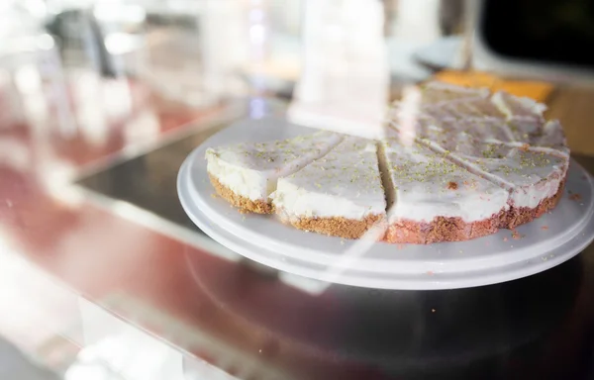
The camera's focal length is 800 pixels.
Q1. wondering how long the round cake at pixel <408, 171> is
A1. About 9.6 inches

